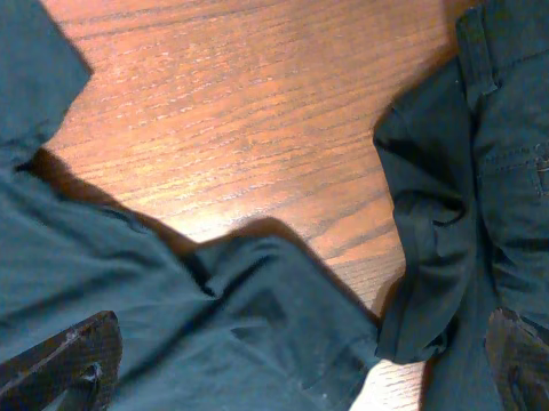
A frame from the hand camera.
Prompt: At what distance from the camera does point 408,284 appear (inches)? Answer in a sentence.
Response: Point 408,284 has a depth from the camera of 10.5 inches.

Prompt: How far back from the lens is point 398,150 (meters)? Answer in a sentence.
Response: From the viewpoint of this photo, point 398,150 is 0.252 meters away.

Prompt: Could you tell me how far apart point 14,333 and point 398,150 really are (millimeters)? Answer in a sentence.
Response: Going straight from point 14,333 to point 398,150 covers 321 millimeters.

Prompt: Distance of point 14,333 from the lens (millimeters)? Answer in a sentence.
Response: The z-distance from the camera to point 14,333 is 298 millimeters.

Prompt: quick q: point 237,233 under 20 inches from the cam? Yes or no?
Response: yes

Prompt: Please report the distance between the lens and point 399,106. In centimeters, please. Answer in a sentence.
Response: The distance between the lens and point 399,106 is 24.8 centimeters.

